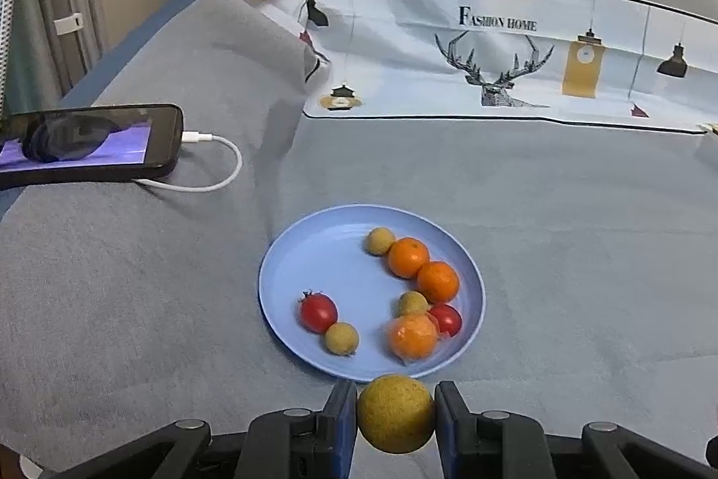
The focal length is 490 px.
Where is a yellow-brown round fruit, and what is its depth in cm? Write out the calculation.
Location: (395, 405)
Edge pixels: (395, 374), (395, 453)
Apparent size = 453 - 374 = 79 px
True size: about 2.2 cm
Distance = focal length * true size / apparent size = 490 * 2.2 / 79 = 13.6 cm
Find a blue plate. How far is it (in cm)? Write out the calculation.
Location: (318, 253)
Edge pixels: (260, 303), (482, 281)
Apparent size = sqrt((482 - 260)^2 + (303 - 281)^2) = 223 px
True size: about 19.6 cm
Distance = focal length * true size / apparent size = 490 * 19.6 / 223 = 43.1 cm
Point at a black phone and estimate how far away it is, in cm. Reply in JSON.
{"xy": [98, 143], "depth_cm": 28.6}
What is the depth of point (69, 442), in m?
0.195
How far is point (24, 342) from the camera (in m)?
0.202
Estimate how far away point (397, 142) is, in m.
0.607
